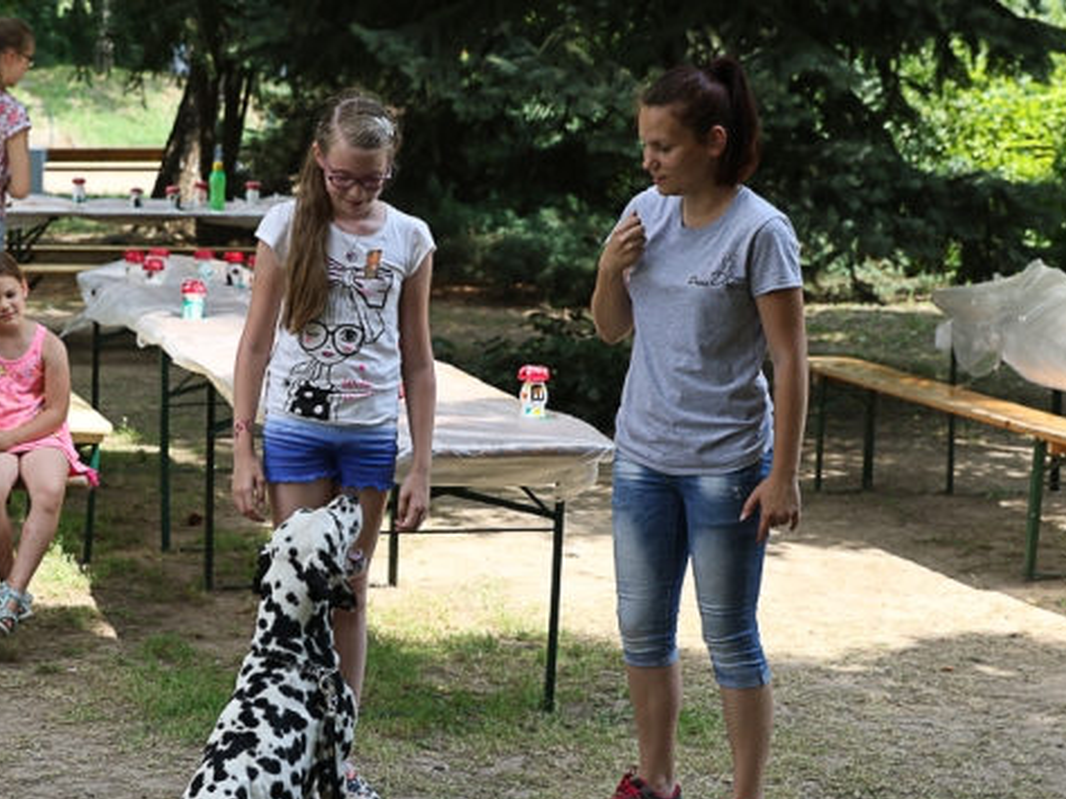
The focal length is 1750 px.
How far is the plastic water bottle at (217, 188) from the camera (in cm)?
1326.6
